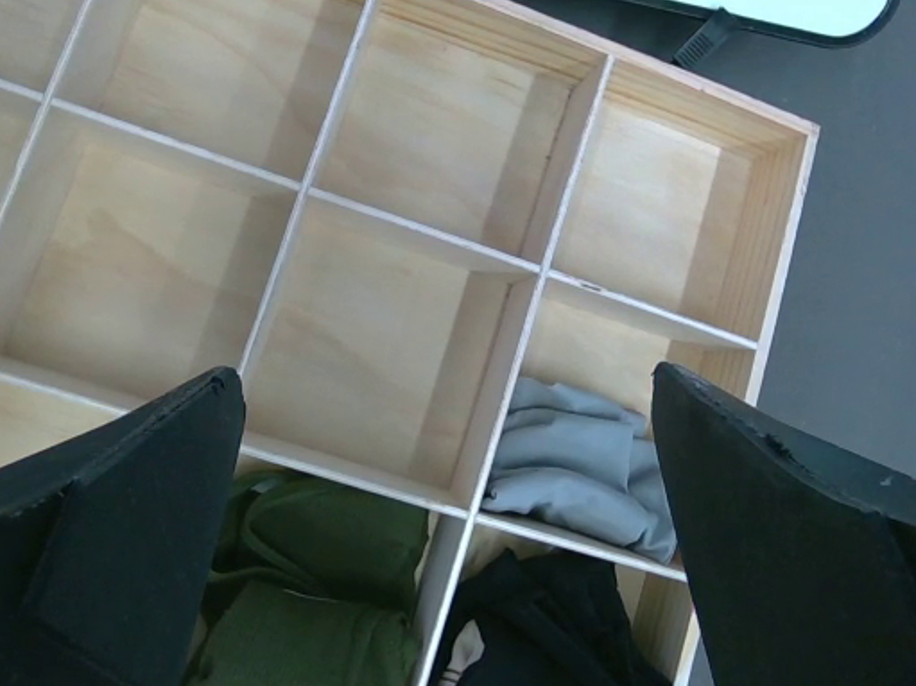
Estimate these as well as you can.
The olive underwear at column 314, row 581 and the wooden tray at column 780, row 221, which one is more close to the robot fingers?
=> The olive underwear
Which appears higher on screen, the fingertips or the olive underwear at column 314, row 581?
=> The fingertips
